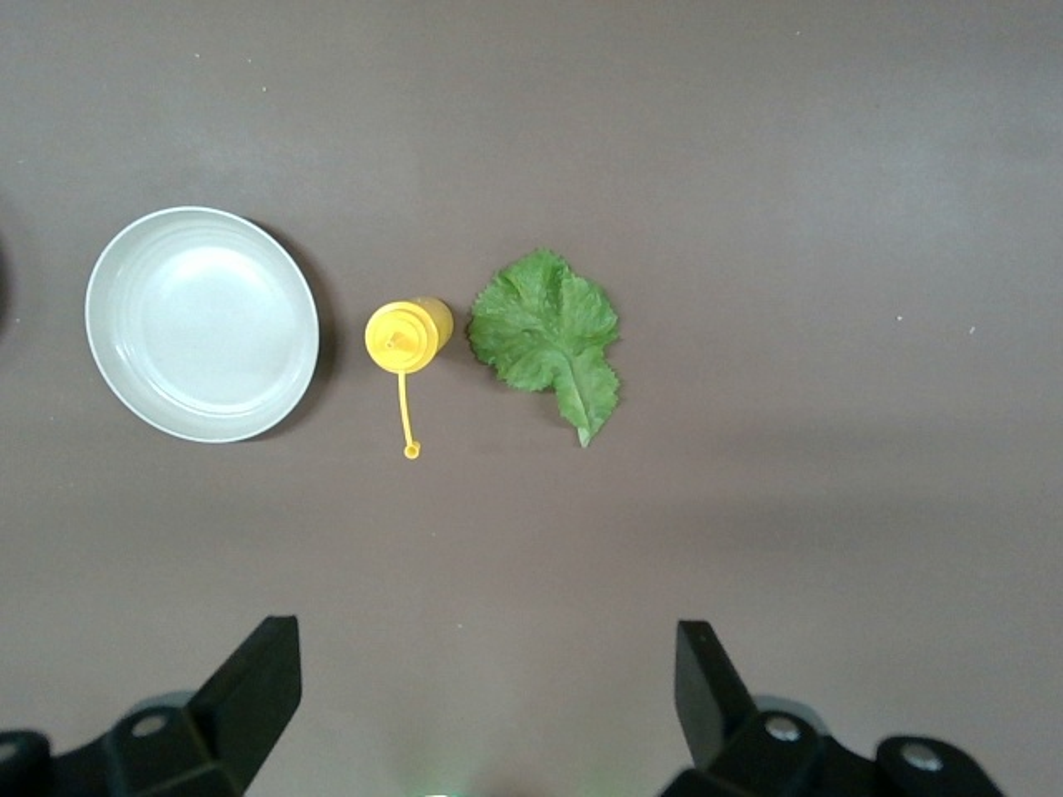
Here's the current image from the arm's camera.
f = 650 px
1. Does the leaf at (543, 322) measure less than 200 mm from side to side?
yes
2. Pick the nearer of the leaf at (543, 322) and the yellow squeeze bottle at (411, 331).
Going with the yellow squeeze bottle.
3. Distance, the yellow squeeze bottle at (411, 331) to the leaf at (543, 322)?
Around 16.2 cm.
